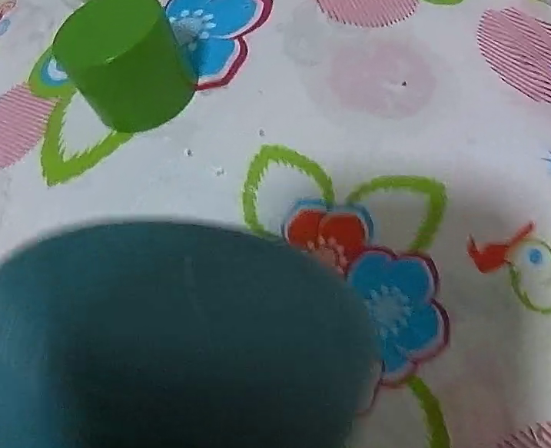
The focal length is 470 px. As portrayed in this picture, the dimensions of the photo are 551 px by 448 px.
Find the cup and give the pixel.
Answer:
(160, 420)

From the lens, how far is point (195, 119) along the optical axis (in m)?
0.203

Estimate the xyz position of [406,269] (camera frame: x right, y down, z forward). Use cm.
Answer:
(4.6, 1.4, 16.0)

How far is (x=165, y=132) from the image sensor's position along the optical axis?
0.663 feet

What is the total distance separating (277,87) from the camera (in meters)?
0.203

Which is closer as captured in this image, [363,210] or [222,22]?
[363,210]

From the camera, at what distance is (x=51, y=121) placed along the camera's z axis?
0.219m

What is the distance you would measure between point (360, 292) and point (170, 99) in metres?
0.113

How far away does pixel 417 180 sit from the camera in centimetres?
17.5

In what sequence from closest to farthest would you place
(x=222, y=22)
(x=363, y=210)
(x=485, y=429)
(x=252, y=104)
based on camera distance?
(x=485, y=429) → (x=363, y=210) → (x=252, y=104) → (x=222, y=22)

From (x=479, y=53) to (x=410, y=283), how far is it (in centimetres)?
12.0

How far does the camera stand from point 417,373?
0.145 meters

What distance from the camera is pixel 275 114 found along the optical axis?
197 millimetres

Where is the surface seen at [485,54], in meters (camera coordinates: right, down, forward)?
(0.102, -0.081, 0.198)

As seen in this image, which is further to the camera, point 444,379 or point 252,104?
point 252,104

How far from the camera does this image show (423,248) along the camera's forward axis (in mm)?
163

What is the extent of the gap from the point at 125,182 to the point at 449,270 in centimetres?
13.3

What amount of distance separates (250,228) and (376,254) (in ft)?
0.154
